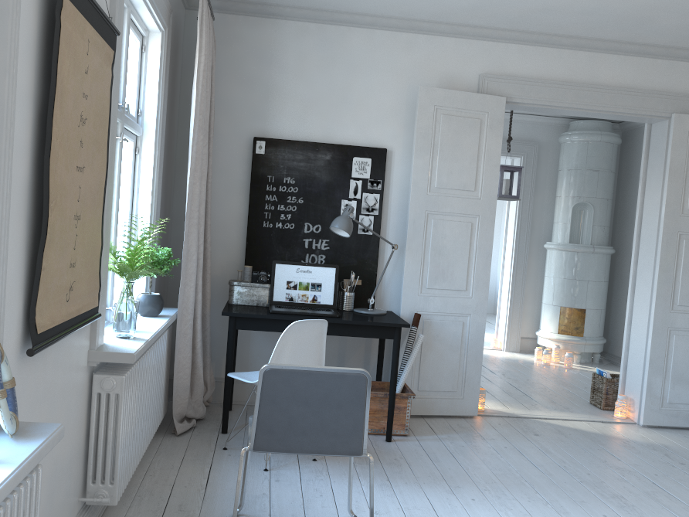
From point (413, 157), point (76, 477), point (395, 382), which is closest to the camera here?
point (76, 477)

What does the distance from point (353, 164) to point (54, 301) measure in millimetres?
3017

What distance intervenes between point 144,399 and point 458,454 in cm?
195

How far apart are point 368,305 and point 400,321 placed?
1.99 ft

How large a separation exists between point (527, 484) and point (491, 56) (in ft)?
9.77

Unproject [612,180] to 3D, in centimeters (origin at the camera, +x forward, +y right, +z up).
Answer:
(781, 303, 88)

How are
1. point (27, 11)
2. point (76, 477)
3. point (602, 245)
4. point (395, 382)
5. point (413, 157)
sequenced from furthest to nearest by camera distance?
1. point (602, 245)
2. point (413, 157)
3. point (395, 382)
4. point (76, 477)
5. point (27, 11)

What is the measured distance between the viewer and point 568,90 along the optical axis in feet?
16.6

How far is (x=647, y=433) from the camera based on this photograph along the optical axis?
16.5 feet

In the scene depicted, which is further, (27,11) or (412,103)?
(412,103)

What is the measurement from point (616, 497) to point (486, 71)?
2975 mm

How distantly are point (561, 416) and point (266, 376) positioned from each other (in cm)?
345

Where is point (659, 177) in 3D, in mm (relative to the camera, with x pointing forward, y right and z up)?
(5250, 2381, 614)

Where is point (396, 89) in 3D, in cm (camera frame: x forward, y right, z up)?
(494, 37, 122)

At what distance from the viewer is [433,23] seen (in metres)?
4.86

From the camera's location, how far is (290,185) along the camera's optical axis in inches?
190

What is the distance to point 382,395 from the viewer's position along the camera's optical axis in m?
4.41

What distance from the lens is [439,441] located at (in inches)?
174

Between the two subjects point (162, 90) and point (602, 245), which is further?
point (602, 245)

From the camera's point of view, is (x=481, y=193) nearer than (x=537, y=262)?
Yes

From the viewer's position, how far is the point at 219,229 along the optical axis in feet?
15.9

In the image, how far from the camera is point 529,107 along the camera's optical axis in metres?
5.09

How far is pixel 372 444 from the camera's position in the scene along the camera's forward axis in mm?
4238
